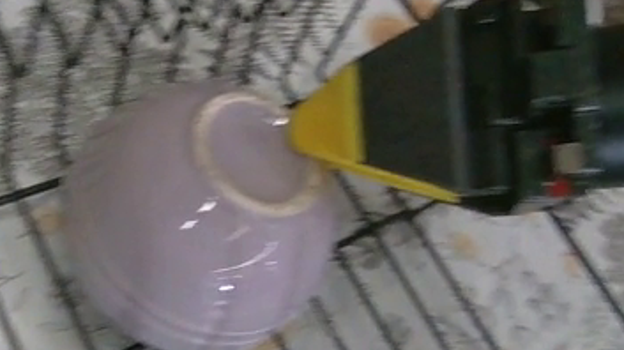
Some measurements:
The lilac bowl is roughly 9.6 centimeters across.
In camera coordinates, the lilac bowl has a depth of 24.2 centimeters.
